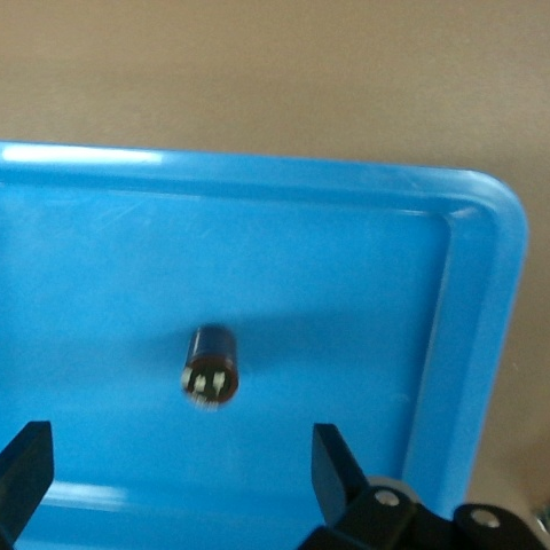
- the capacitor distance along gripper axis: 0.063 meters
- the blue tray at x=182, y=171 distance along gripper axis: 0.069 meters
- the capacitor side-to-side offset relative to the gripper: 0.011 meters to the right
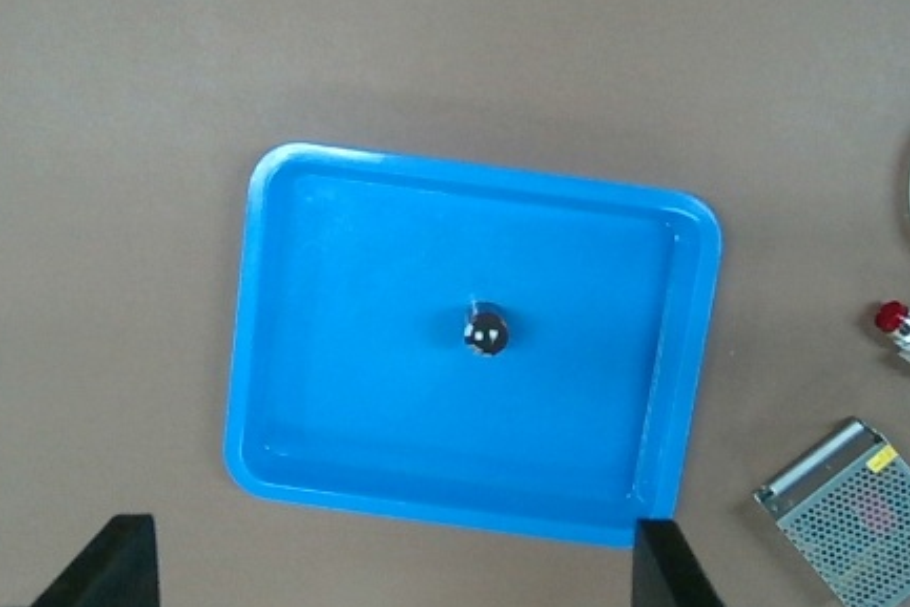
- the capacitor at x=486, y=332 distance along gripper axis: 0.391 meters
- the capacitor at x=486, y=332 side-to-side offset relative to the gripper: 0.037 meters to the right
